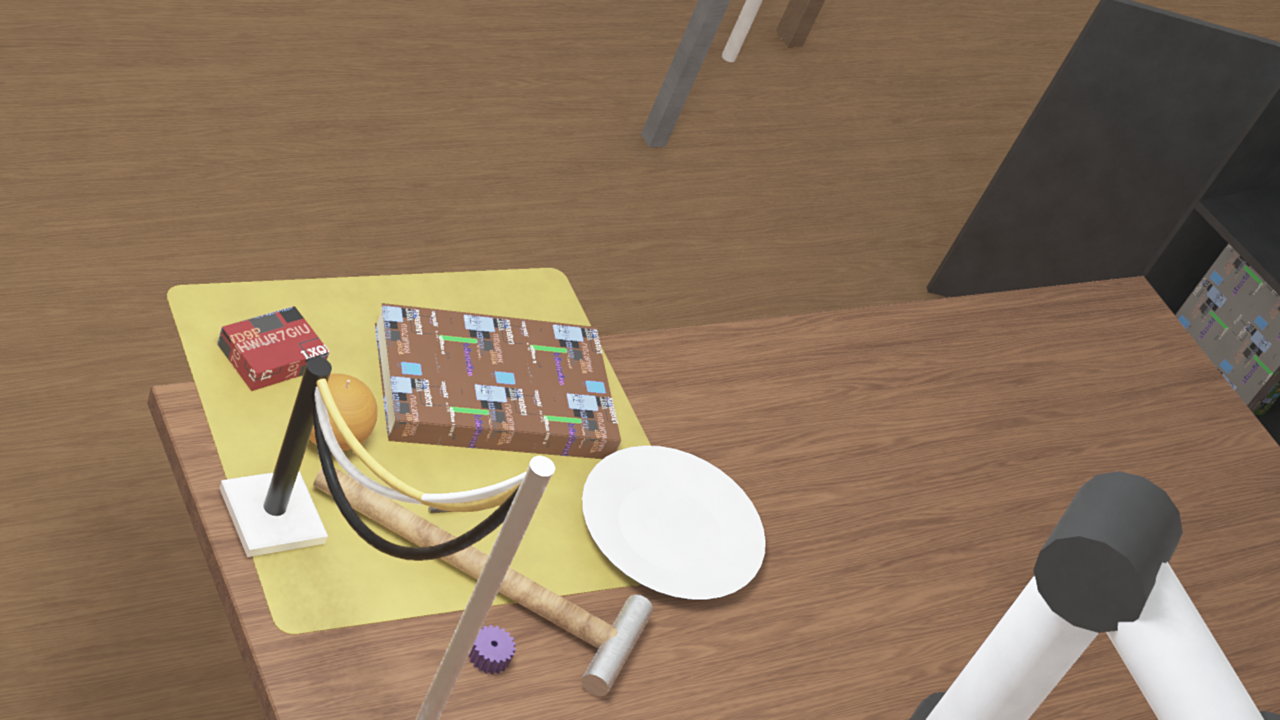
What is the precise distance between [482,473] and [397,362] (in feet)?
0.461

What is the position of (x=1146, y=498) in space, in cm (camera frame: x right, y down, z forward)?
(38.4, 10.5, 142.9)

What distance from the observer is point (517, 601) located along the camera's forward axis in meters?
1.738

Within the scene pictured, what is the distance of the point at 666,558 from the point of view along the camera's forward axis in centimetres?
184.3

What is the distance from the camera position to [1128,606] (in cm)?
139.5

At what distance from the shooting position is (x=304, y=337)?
1854 millimetres

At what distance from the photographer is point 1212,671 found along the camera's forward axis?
1386 millimetres

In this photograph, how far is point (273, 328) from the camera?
1849mm

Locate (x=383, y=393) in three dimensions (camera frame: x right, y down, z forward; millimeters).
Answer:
(-255, 33, 1874)

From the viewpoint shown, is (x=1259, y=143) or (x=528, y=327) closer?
(x=528, y=327)

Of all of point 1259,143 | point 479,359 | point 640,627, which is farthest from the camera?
point 1259,143

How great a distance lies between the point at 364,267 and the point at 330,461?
133.2cm

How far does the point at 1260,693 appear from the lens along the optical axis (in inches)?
78.68

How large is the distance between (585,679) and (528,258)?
1421mm

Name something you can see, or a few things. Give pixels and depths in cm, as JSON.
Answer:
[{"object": "plate", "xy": [673, 522], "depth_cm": 188.0}, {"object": "box", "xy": [271, 347], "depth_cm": 183.0}]

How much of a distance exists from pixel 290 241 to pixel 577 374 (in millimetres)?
1068

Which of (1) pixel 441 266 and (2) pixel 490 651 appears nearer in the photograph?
(2) pixel 490 651

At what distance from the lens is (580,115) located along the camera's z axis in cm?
335.0
